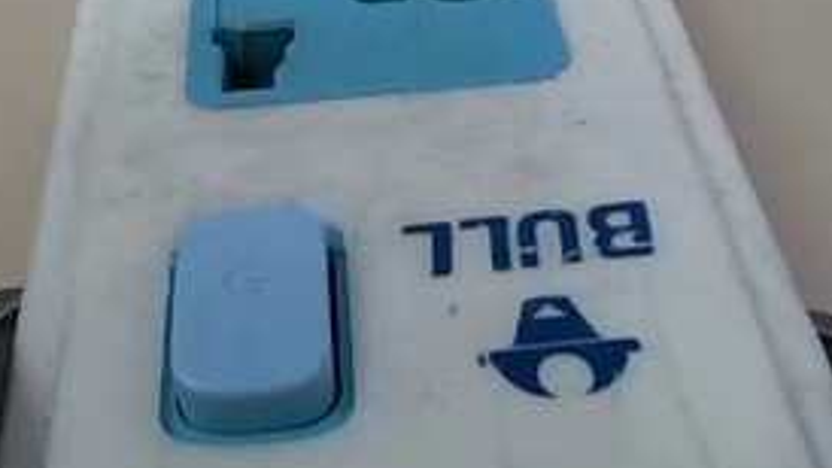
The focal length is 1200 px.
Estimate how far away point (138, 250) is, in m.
0.086
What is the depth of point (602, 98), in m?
0.093
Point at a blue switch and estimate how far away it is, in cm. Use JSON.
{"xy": [253, 320], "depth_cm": 7.6}
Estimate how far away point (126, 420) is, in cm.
7.5
